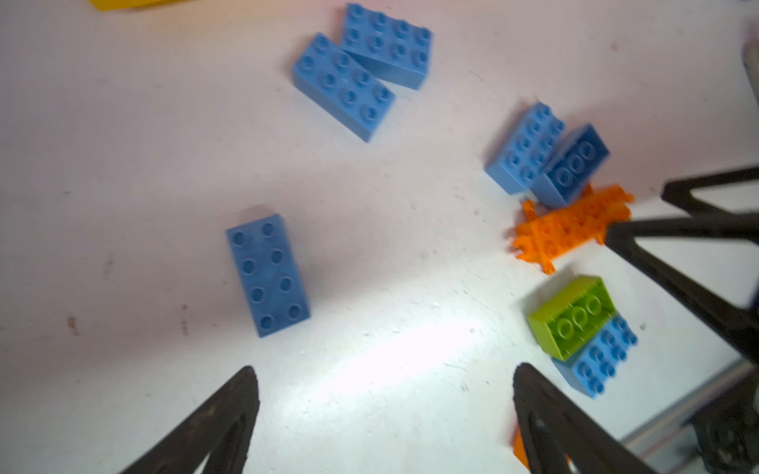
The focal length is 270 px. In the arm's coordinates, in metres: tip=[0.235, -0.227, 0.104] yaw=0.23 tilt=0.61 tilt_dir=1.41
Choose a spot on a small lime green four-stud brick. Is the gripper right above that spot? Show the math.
Small lime green four-stud brick: pixel (570, 318)
Where the gripper would land: (347, 322)
Gap right in the picture ≈ 0.172 m
Gap up in the picture ≈ -0.004 m
Picture right, in the arm's axes = (cos(yaw), sin(yaw)) = (cos(0.23), sin(0.23)) = (0.974, 0.228)
Picture up, in the arm's axes = (-sin(yaw), cos(yaw)) = (-0.228, 0.974)
Move = gap right · picture right + gap up · picture up = 0.172 · (0.974, 0.228) + (-0.004) · (-0.228, 0.974) = (0.168, 0.035) m
New position = tip + move = (0.235, -0.227) + (0.168, 0.035) = (0.403, -0.192) m
Distance to move = √(0.168² + 0.035²) = 0.172 m
Lined up (within 0.02 m)? 0.172 ≥ 0.02, so no
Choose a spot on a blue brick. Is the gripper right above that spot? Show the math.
Blue brick: pixel (330, 78)
Where the gripper would land: (347, 322)
Gap right in the picture ≈ -0.015 m
Gap up in the picture ≈ 0.150 m
Picture right, in the arm's axes = (cos(yaw), sin(yaw)) = (cos(0.23), sin(0.23)) = (0.974, 0.228)
Picture up, in the arm's axes = (-sin(yaw), cos(yaw)) = (-0.228, 0.974)
Move = gap right · picture right + gap up · picture up = -0.015 · (0.974, 0.228) + 0.150 · (-0.228, 0.974) = (-0.049, 0.143) m
New position = tip + move = (0.235, -0.227) + (-0.049, 0.143) = (0.186, -0.084) m
Distance to move = √((-0.049)² + 0.143²) = 0.151 m
Lined up (within 0.02 m)? 0.151 ≥ 0.02, so no
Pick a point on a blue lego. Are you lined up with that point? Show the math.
Blue lego: pixel (388, 45)
Where the gripper would land: (347, 322)
Gap right in the picture ≈ 0.024 m
Gap up in the picture ≈ 0.178 m
Picture right, in the arm's axes = (cos(yaw), sin(yaw)) = (cos(0.23), sin(0.23)) = (0.974, 0.228)
Picture up, in the arm's axes = (-sin(yaw), cos(yaw)) = (-0.228, 0.974)
Move = gap right · picture right + gap up · picture up = 0.024 · (0.974, 0.228) + 0.178 · (-0.228, 0.974) = (-0.017, 0.179) m
New position = tip + move = (0.235, -0.227) + (-0.017, 0.179) = (0.218, -0.048) m
Distance to move = √((-0.017)² + 0.179²) = 0.180 m
Lined up (within 0.02 m)? 0.180 ≥ 0.02, so no
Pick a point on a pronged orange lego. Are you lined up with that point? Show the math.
Pronged orange lego: pixel (552, 234)
Where the gripper would land: (347, 322)
Gap right in the picture ≈ 0.156 m
Gap up in the picture ≈ 0.058 m
Picture right, in the arm's axes = (cos(yaw), sin(yaw)) = (cos(0.23), sin(0.23)) = (0.974, 0.228)
Picture up, in the arm's axes = (-sin(yaw), cos(yaw)) = (-0.228, 0.974)
Move = gap right · picture right + gap up · picture up = 0.156 · (0.974, 0.228) + 0.058 · (-0.228, 0.974) = (0.139, 0.092) m
New position = tip + move = (0.235, -0.227) + (0.139, 0.092) = (0.374, -0.135) m
Distance to move = √(0.139² + 0.092²) = 0.167 m
Lined up (within 0.02 m)? 0.167 ≥ 0.02, so no
